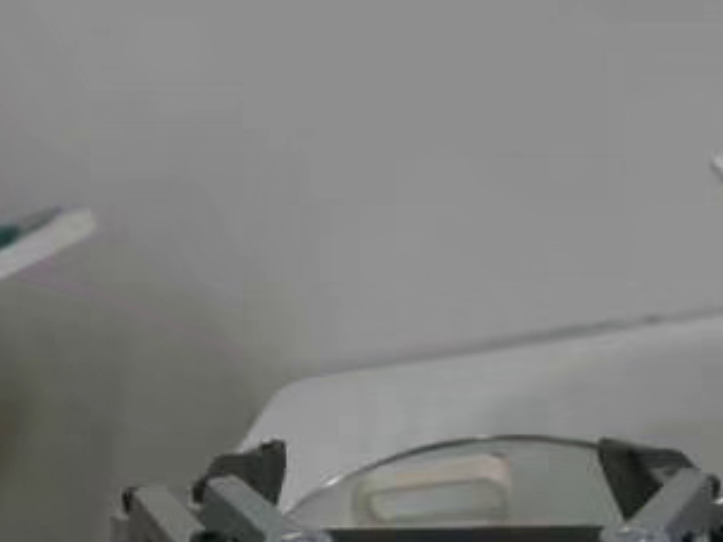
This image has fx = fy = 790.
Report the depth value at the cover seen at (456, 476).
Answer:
roughly 0.408m
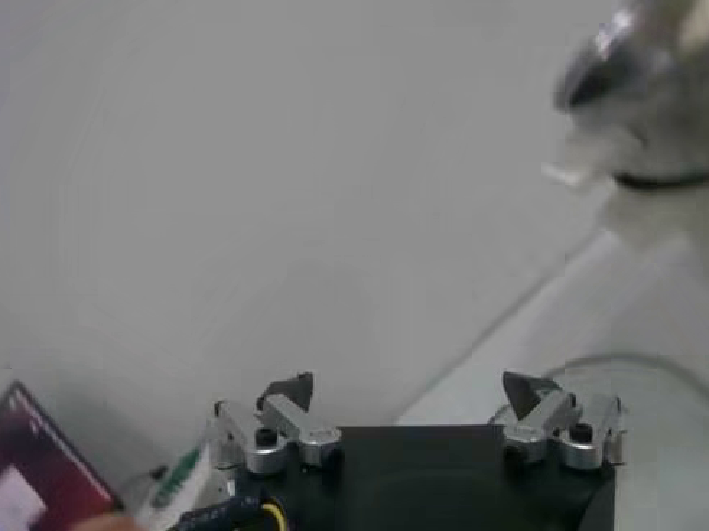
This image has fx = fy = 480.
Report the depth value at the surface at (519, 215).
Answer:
roughly 0.623m
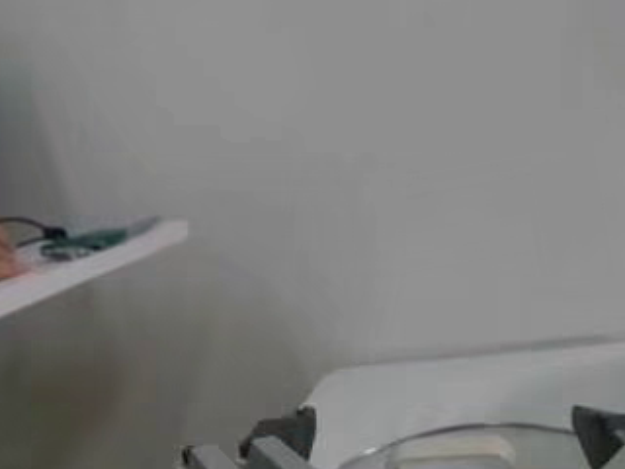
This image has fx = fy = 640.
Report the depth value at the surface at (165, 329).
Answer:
roughly 0.842m
